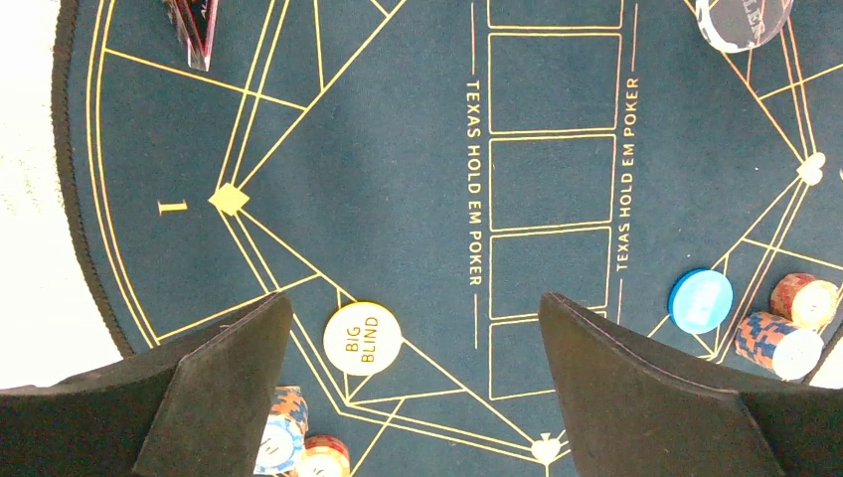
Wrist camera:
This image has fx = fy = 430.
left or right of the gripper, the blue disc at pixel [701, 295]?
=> Easy: right.
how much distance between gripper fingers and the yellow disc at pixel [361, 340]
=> The yellow disc at pixel [361, 340] is 0.14 metres away.
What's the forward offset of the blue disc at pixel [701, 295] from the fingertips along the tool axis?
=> About 0.09 metres.
